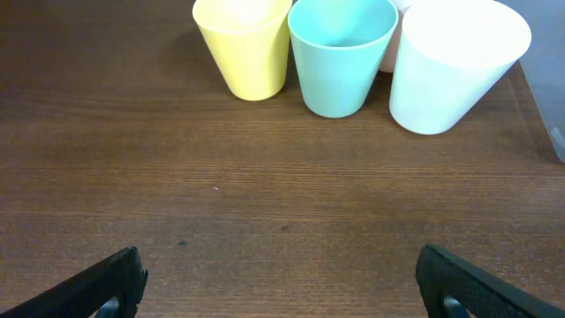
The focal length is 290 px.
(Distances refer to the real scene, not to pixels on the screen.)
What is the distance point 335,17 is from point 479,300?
0.228 meters

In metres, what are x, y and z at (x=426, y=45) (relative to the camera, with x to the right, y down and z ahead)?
(0.094, -0.076, 0.188)

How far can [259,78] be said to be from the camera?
0.820 feet

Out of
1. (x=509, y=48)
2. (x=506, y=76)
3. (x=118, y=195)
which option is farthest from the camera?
(x=506, y=76)

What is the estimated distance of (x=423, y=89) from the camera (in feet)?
0.650

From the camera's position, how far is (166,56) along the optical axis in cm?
32.8

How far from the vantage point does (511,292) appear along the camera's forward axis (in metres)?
0.062

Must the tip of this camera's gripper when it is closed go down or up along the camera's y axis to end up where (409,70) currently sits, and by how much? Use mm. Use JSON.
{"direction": "up", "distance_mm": 96}

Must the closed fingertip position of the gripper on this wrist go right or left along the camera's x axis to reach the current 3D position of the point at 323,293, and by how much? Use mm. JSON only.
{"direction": "right", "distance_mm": 27}

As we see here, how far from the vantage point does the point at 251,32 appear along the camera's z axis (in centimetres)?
20.6

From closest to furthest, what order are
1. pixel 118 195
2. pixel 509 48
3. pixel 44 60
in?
pixel 509 48, pixel 118 195, pixel 44 60

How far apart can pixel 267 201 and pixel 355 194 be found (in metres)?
0.068

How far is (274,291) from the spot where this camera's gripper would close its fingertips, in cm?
11.0

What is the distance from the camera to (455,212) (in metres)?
0.208

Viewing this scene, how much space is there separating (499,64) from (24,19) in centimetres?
55.6

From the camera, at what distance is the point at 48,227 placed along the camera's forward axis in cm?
22.8

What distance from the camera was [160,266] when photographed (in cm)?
20.5

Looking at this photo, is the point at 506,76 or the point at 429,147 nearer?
the point at 429,147

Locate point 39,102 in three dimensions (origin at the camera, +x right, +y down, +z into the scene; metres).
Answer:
(-0.264, -0.062, 0.306)

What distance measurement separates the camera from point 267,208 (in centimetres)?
22.1

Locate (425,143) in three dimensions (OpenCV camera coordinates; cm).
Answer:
(11.9, -1.4, 24.1)

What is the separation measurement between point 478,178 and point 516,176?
29 millimetres

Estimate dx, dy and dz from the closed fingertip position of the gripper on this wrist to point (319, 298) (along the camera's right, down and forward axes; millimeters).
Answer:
(24, 56, 91)

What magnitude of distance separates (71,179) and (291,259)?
0.673ft

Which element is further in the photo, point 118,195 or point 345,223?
point 118,195

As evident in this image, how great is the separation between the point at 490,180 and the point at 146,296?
0.266 m

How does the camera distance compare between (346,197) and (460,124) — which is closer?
(346,197)
